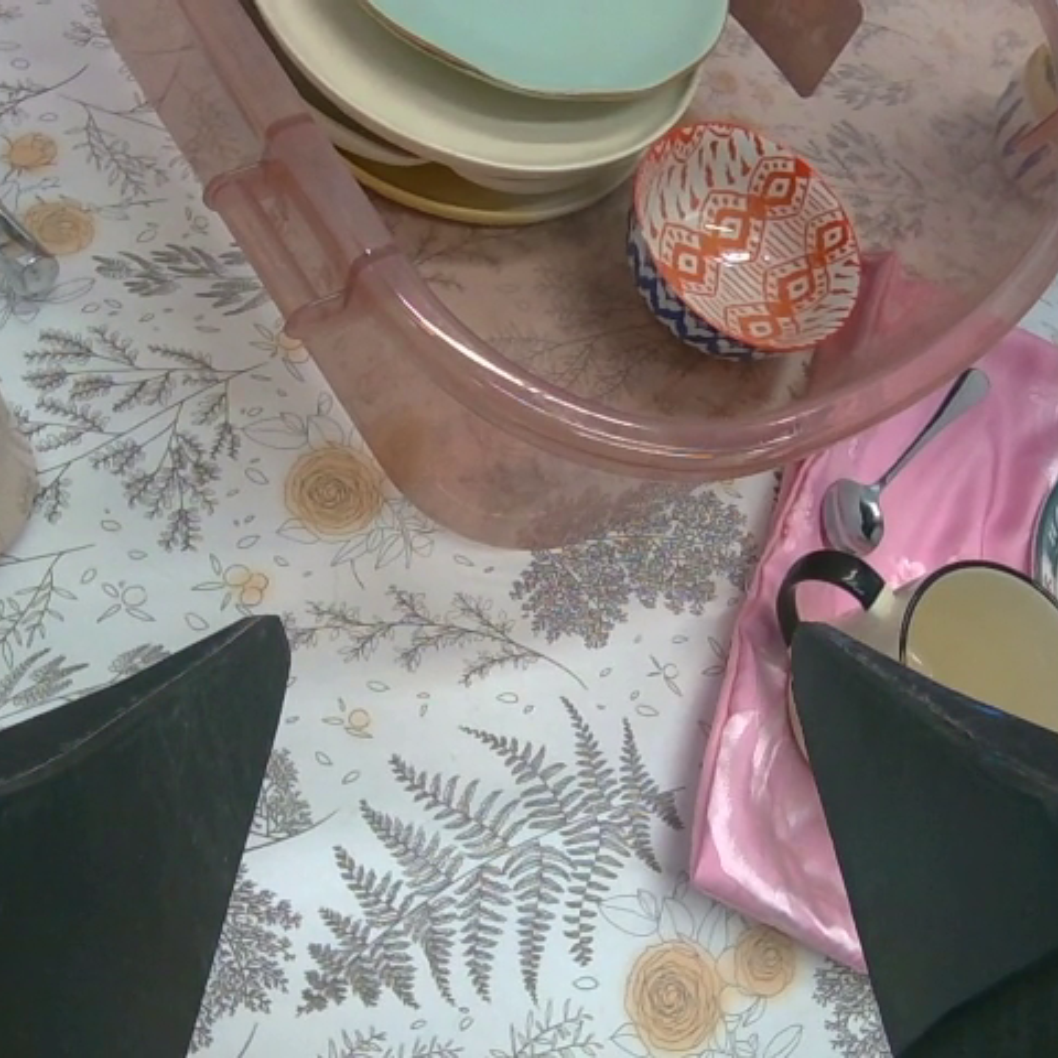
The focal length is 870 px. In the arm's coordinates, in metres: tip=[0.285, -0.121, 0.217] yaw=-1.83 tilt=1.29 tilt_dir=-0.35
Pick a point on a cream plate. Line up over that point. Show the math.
Cream plate: at (437, 111)
Spot straight below the gripper: (381, 779)
Offset right in the picture ≈ -0.009 m, after correcting for the viewing angle (in raw pixels, the point is right of the landing spot)
Offset up in the picture ≈ 0.255 m
Picture right, in the arm's axes = (cos(yaw), sin(yaw)) = (cos(-1.83), sin(-1.83)) = (-0.256, -0.967)
Picture up, in the arm's axes = (-sin(yaw), cos(yaw)) = (0.967, -0.256)
Move = offset right × picture right + offset up × picture up = -0.009 × (-0.256, -0.967) + 0.255 × (0.967, -0.256) = (0.249, -0.057) m
Target = tip + move = (0.285, -0.121) + (0.249, -0.057) = (0.534, -0.178) m
Distance to move = √(0.249² + (-0.057)²) = 0.255 m
Lined up before the move (within 0.02 m)? 0.255 ≥ 0.02, so no
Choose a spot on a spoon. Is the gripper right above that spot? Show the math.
Spoon: at (854, 523)
Spot straight below the gripper: (381, 779)
Offset right in the picture ≈ 0.204 m
Offset up in the picture ≈ 0.121 m
Picture right, in the arm's axes = (cos(yaw), sin(yaw)) = (cos(-1.83), sin(-1.83)) = (-0.256, -0.967)
Picture up, in the arm's axes = (-sin(yaw), cos(yaw)) = (0.967, -0.256)
Move = offset right × picture right + offset up × picture up = 0.204 × (-0.256, -0.967) + 0.121 × (0.967, -0.256) = (0.065, -0.228) m
Target = tip + move = (0.285, -0.121) + (0.065, -0.228) = (0.350, -0.349) m
Distance to move = √(0.065² + (-0.228)²) = 0.237 m
Lined up (within 0.02 m)? 0.237 ≥ 0.02, so no
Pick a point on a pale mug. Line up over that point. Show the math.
Pale mug: at (970, 627)
Spot straight below the gripper: (381, 779)
Offset right in the picture ≈ 0.203 m
Offset up in the picture ≈ 0.054 m
Picture right, in the arm's axes = (cos(yaw), sin(yaw)) = (cos(-1.83), sin(-1.83)) = (-0.256, -0.967)
Picture up, in the arm's axes = (-sin(yaw), cos(yaw)) = (0.967, -0.256)
Move = offset right × picture right + offset up × picture up = 0.203 × (-0.256, -0.967) + 0.054 × (0.967, -0.256) = (0.000, -0.210) m
Target = tip + move = (0.285, -0.121) + (0.000, -0.210) = (0.285, -0.331) m
Distance to move = √(0.000² + (-0.210)²) = 0.210 m
Lined up before the move (within 0.02 m)? 0.210 ≥ 0.02, so no
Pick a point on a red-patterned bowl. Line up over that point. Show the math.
Red-patterned bowl: at (750, 236)
Spot straight below the gripper: (381, 779)
Offset right in the picture ≈ 0.158 m
Offset up in the picture ≈ 0.267 m
Picture right, in the arm's axes = (cos(yaw), sin(yaw)) = (cos(-1.83), sin(-1.83)) = (-0.256, -0.967)
Picture up, in the arm's axes = (-sin(yaw), cos(yaw)) = (0.967, -0.256)
Move = offset right × picture right + offset up × picture up = 0.158 × (-0.256, -0.967) + 0.267 × (0.967, -0.256) = (0.218, -0.221) m
Target = tip + move = (0.285, -0.121) + (0.218, -0.221) = (0.503, -0.342) m
Distance to move = √(0.218² + (-0.221)²) = 0.310 m
Lined up before the move (within 0.02 m)? 0.310 ≥ 0.02, so no
